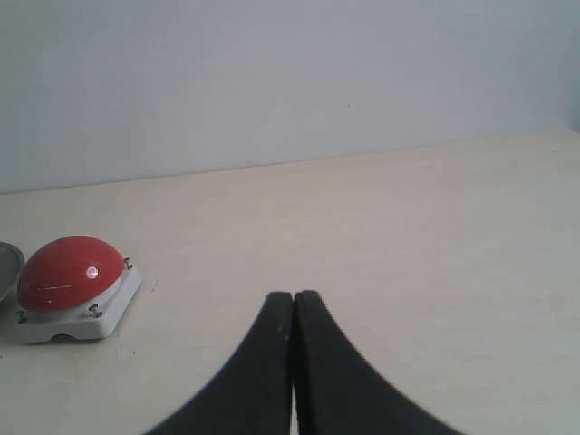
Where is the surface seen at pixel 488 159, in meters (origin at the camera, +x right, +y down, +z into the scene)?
(0.270, -0.056, 0.610)

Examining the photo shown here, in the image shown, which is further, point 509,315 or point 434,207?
point 434,207

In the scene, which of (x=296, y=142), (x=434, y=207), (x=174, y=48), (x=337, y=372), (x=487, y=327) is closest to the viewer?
(x=337, y=372)

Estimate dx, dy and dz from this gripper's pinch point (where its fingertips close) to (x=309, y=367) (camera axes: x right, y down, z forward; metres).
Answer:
(0.002, -0.004, -0.039)

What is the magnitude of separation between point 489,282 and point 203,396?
0.38 m

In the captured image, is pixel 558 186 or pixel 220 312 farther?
pixel 558 186

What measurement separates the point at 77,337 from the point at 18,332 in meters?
0.07

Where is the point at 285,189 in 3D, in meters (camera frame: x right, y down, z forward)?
(-0.004, -0.015, 0.602)

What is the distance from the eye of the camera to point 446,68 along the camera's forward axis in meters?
0.60

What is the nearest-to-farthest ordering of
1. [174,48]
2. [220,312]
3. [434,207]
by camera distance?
[220,312] → [434,207] → [174,48]

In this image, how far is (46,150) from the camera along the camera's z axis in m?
0.66

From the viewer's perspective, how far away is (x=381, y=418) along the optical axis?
64 mm

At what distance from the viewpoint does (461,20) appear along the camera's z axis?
56.8 centimetres

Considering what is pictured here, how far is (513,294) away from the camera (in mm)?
384

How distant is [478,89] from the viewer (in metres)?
0.62

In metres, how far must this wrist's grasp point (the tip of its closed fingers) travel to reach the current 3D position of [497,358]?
0.27

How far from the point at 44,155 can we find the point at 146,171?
0.477ft

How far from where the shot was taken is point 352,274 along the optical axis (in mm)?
432

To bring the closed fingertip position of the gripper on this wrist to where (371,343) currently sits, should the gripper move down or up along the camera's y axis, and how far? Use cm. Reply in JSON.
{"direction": "down", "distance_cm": 7.9}

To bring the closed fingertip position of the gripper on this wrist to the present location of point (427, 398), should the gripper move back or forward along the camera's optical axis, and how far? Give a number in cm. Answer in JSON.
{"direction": "forward", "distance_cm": 18.7}

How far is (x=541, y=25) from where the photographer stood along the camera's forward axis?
0.57m

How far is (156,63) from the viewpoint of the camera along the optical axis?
590 millimetres

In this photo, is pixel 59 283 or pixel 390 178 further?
pixel 390 178

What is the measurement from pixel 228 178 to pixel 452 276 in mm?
357

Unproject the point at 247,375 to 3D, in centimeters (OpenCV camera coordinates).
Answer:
(-0.7, 3.0, 7.7)

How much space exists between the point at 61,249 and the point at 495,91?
1.870ft

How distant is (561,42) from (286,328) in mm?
649
